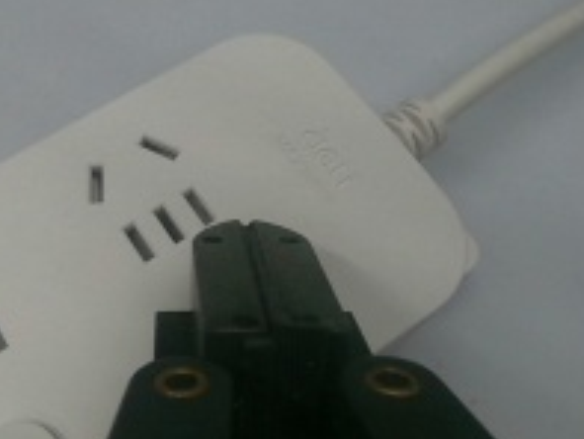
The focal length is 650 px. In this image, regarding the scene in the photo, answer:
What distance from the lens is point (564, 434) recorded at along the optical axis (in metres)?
0.143

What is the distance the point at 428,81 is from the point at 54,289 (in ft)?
0.369

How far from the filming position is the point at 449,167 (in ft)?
0.539

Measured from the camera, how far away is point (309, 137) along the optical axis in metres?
0.125

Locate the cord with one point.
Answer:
(570, 22)

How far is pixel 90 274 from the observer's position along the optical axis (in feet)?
0.353

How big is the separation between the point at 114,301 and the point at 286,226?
3.3 cm

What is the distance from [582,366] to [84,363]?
10.6cm

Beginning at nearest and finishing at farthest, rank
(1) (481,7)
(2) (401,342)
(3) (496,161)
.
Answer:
1. (2) (401,342)
2. (3) (496,161)
3. (1) (481,7)

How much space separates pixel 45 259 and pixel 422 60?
11.4 cm

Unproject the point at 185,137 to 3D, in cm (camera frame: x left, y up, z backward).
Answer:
(2.0, 1.5, -12.1)

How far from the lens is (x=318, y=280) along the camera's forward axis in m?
0.084

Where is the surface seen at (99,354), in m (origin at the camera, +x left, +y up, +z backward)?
(0.032, -0.022, -0.102)

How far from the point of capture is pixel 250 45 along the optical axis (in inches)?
5.19

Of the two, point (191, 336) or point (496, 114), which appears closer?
point (191, 336)

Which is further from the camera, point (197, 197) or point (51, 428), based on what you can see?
point (197, 197)

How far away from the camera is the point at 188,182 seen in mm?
117

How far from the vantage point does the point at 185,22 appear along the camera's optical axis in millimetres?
172
